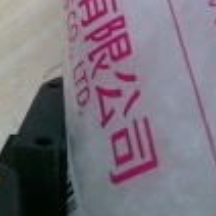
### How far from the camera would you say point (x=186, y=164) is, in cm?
That's 5.3 centimetres.

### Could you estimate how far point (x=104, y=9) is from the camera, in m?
Maybe 0.068 metres.

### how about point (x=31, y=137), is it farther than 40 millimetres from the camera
yes

